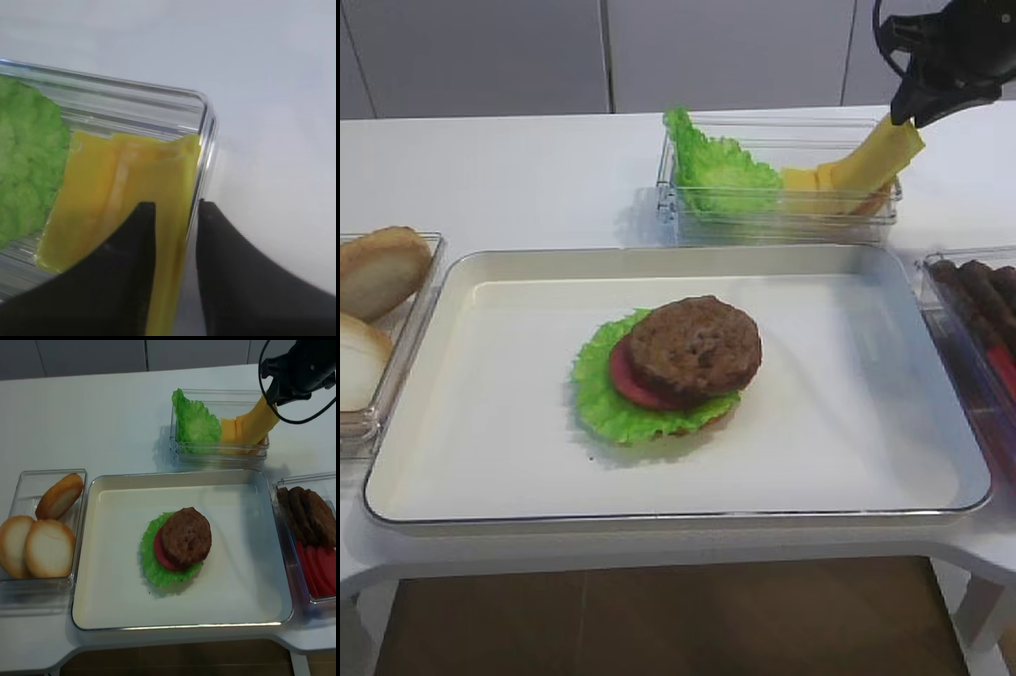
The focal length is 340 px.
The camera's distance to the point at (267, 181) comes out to twenty-two centimetres.
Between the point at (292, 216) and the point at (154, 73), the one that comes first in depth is the point at (292, 216).
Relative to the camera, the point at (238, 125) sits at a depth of twenty-three centimetres.
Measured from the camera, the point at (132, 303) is seven centimetres away.
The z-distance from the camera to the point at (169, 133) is twenty-four centimetres.
